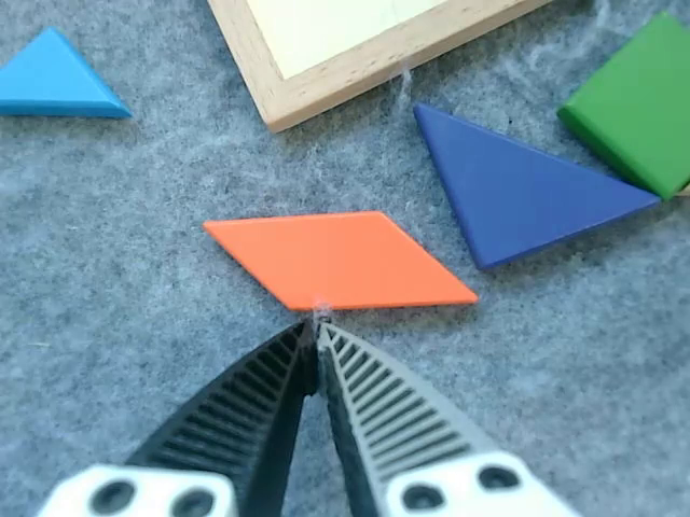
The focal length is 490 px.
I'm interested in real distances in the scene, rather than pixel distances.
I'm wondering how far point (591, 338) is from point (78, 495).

I get 11.7 cm.

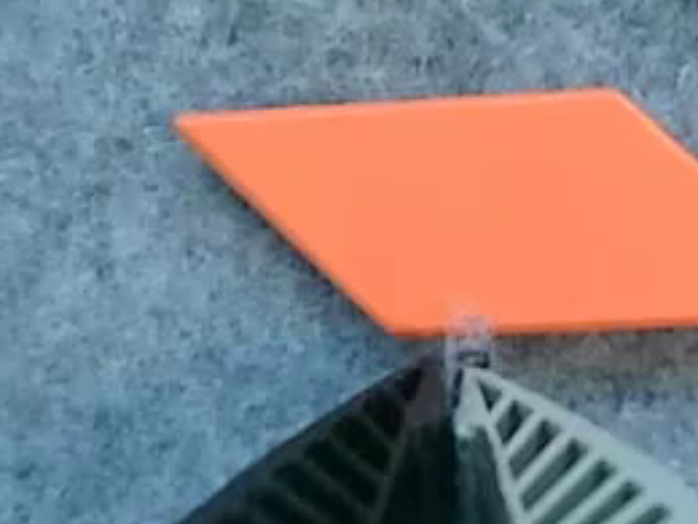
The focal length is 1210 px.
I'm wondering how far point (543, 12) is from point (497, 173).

I get 2.2 cm.

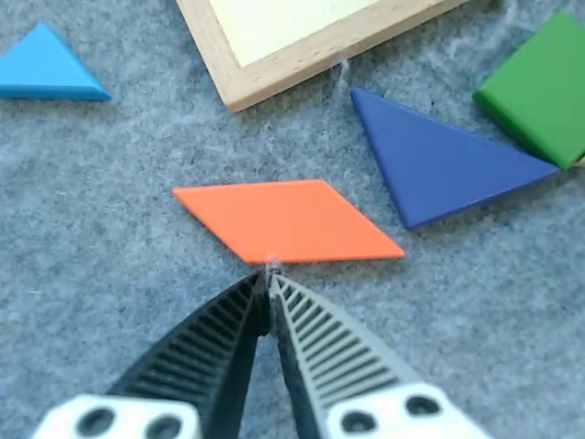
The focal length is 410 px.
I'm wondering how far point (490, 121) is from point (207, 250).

I get 9.9 cm.

